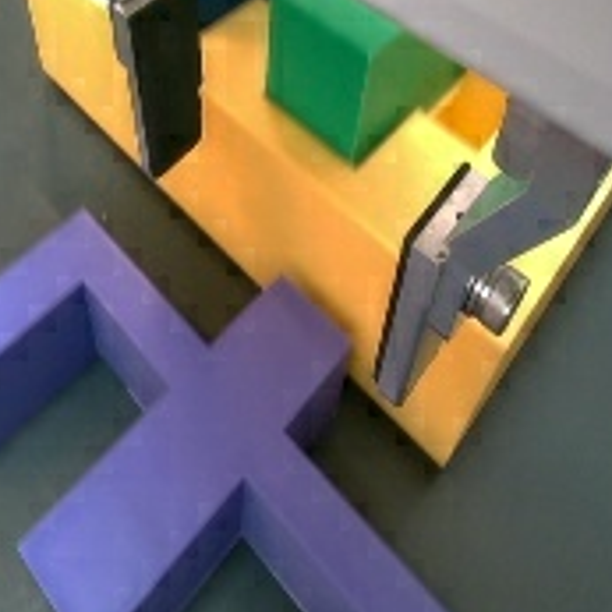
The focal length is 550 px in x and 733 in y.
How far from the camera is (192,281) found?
215 millimetres

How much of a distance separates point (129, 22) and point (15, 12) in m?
0.199

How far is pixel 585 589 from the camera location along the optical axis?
17.5 centimetres

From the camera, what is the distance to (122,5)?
0.140 metres

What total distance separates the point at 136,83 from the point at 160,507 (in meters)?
0.086

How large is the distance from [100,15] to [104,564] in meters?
0.156

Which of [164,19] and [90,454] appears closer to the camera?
[164,19]

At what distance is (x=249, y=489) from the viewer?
0.483 ft

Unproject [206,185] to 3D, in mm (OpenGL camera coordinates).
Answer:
(-37, 34, -208)

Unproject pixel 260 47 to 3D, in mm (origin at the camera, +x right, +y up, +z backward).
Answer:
(-17, 68, -199)

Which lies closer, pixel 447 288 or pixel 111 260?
pixel 447 288

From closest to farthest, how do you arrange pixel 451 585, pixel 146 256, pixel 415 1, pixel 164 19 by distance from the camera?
pixel 415 1, pixel 164 19, pixel 451 585, pixel 146 256

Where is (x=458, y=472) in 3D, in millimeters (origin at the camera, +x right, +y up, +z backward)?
(51, -42, -189)

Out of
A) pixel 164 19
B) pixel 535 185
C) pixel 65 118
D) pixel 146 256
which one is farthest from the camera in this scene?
pixel 65 118

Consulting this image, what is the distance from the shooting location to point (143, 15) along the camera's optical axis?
0.464 feet

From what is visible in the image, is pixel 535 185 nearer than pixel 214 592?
Yes

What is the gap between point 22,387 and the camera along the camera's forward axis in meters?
0.168

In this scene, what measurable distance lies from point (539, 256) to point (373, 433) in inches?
2.62

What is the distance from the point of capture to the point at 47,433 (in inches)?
6.90

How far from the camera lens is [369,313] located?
0.175 meters

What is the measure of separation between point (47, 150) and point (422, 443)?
18.6 centimetres

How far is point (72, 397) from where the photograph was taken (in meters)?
0.183

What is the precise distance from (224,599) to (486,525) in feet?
0.281
